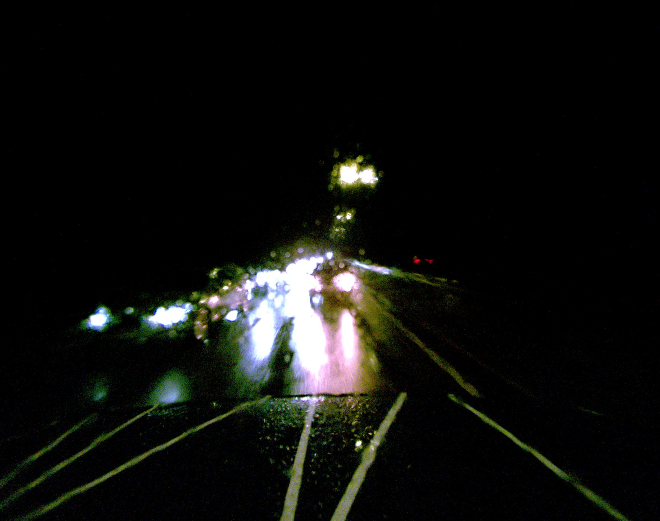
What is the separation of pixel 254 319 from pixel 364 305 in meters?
3.65

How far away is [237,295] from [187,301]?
2164 millimetres

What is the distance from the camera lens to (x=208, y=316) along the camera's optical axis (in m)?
5.27

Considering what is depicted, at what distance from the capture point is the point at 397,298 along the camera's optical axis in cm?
984

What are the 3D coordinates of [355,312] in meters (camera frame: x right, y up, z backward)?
(0.78, -1.56, -8.00)

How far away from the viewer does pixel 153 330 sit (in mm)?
4194

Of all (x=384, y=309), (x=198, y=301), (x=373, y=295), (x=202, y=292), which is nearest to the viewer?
(x=198, y=301)

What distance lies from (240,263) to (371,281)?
31913 mm

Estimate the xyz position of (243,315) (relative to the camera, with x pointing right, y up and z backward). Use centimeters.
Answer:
(-251, -160, -752)

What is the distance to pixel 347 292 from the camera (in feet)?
30.6

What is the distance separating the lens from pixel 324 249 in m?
8.82

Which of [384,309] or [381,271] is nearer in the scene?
[384,309]

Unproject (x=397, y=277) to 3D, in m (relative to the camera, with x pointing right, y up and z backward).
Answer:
(3.19, -0.79, -12.76)

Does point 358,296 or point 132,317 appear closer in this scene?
point 132,317

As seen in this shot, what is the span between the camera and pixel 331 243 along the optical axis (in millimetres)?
9238

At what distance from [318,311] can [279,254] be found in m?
59.5

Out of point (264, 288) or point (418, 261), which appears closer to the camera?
point (264, 288)

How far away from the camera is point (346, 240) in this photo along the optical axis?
192 feet

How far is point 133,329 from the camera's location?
4.15 meters

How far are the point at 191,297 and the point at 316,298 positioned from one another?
15.1 feet

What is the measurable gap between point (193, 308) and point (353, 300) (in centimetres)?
571

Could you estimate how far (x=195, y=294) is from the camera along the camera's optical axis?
502 centimetres

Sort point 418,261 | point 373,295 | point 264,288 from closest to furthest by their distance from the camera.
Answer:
point 373,295, point 264,288, point 418,261
